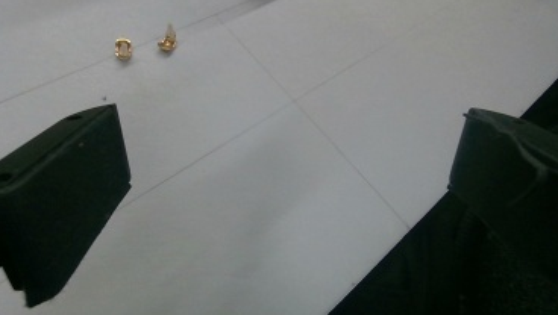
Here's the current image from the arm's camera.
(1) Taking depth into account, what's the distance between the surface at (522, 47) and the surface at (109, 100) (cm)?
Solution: It's about 34.2 cm.
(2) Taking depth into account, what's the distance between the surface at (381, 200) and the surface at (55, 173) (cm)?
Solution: It's about 17.7 cm.
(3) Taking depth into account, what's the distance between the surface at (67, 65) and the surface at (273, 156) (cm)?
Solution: It's about 14.0 cm.
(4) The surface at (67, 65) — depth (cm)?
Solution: About 19.7 cm.
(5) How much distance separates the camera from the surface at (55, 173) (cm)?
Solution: 6.1 cm or so.
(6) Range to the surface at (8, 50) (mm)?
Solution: I'd estimate 193 mm.
